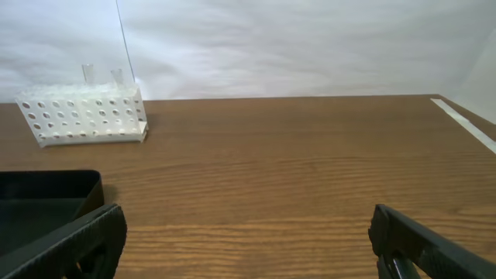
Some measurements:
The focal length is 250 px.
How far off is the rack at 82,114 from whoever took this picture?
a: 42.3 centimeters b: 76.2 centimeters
a
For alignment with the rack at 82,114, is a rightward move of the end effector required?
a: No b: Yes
a
